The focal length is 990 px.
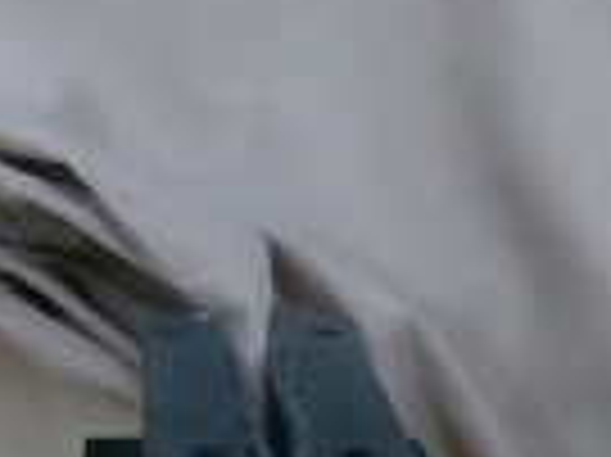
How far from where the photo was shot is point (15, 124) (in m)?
0.186

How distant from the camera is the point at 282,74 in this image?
21.2cm

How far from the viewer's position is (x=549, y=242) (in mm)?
177

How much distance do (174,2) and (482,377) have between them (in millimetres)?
113

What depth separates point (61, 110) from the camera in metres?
0.204

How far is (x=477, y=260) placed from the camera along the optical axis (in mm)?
179

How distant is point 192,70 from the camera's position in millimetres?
214

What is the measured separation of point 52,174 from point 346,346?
0.093 m

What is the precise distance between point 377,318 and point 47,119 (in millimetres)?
83

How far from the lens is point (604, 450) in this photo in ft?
0.480

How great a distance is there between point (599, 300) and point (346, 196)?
1.95 inches

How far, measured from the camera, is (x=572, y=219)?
0.582 feet

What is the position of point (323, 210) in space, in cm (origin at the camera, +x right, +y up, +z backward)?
(0.3, 0.3, -18.9)

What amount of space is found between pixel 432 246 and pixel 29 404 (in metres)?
0.078

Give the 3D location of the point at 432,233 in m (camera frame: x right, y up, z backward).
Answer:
(0.022, -0.001, -0.183)

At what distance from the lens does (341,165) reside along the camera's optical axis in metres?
0.196

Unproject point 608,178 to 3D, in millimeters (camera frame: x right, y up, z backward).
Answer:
(52, 8, -183)
